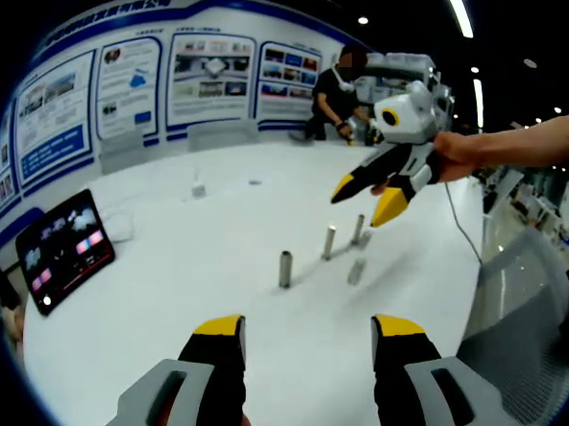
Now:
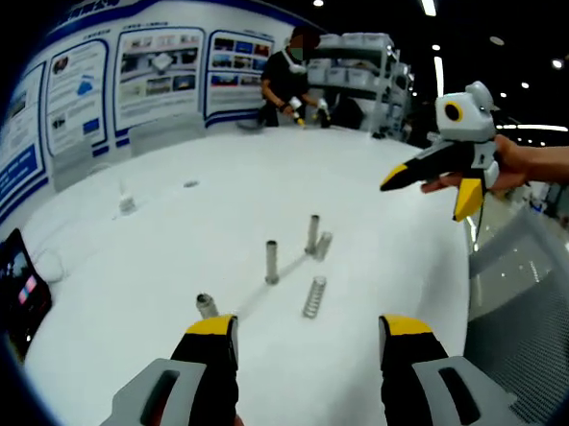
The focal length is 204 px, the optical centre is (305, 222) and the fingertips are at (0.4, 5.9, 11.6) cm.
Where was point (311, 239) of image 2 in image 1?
[356, 233]
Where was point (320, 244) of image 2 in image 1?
[363, 237]
